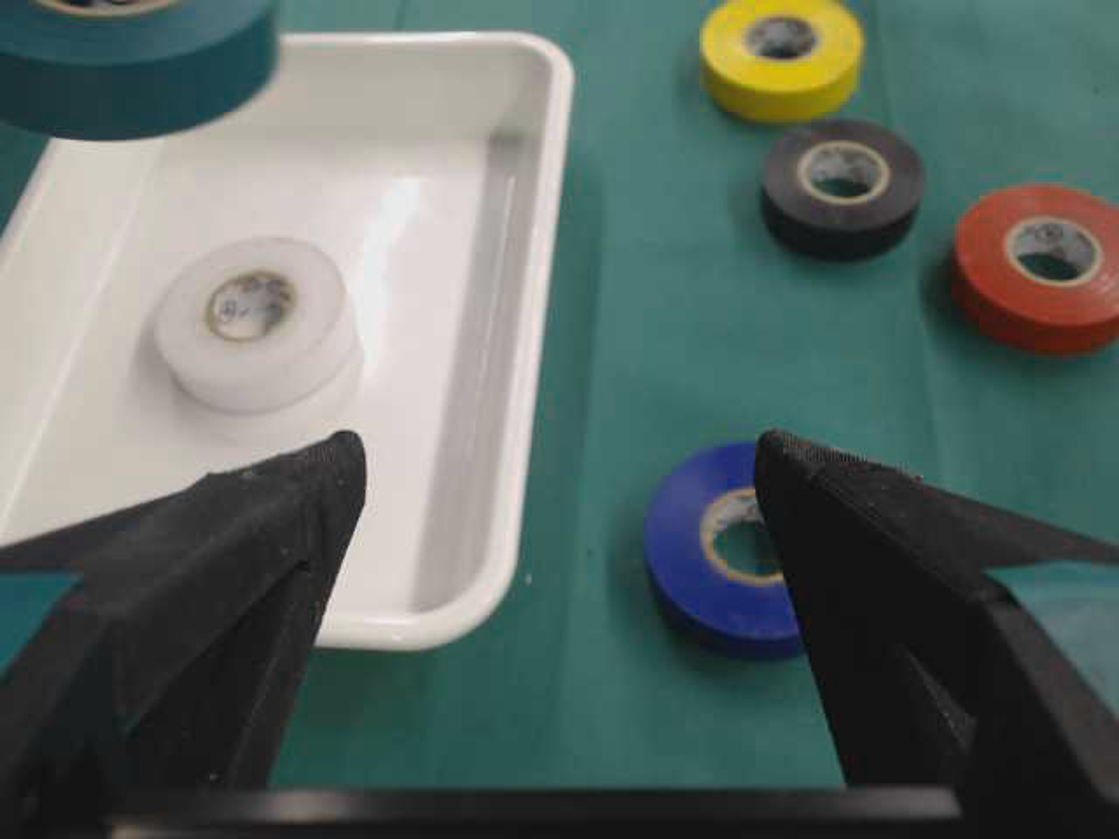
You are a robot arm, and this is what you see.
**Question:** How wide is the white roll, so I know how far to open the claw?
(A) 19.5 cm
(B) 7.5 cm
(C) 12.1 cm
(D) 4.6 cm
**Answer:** (B) 7.5 cm

